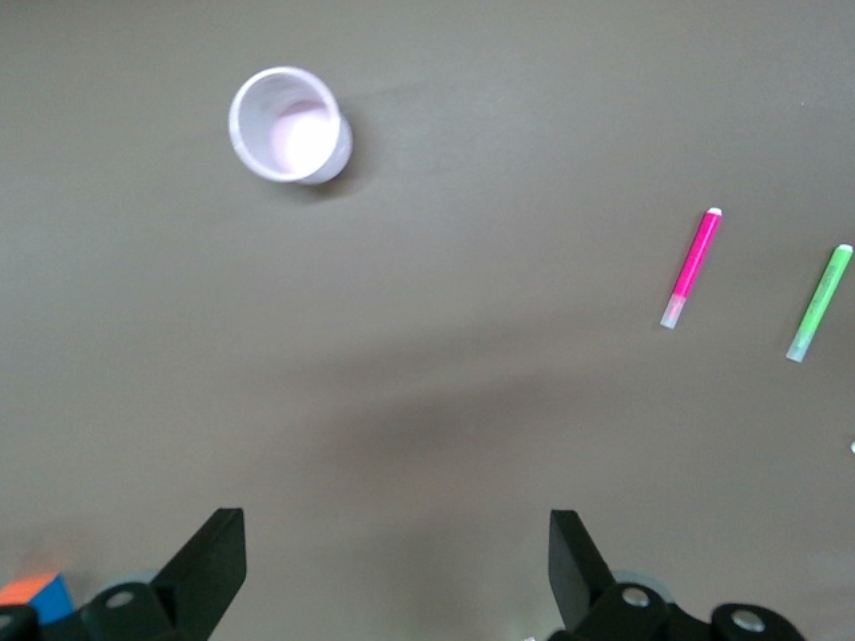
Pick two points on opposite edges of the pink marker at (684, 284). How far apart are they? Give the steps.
True size ≈ 13.0 cm
Edge pixels: (666, 327), (716, 209)
Size in pixels = √((716 - 666)² + (327 - 209)²) = 128 px
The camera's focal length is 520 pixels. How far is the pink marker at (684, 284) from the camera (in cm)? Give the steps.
Distance from the camera = focal length · true size / size in pixels = 520 · 13.0 / 128 = 52.8 cm
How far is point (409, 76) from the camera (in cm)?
49.9
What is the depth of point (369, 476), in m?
0.589
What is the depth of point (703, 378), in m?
0.567
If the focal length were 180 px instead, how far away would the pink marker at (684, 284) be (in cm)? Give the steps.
Distance from the camera = focal length · true size / size in pixels = 180 · 13.0 / 128 = 18.3 cm
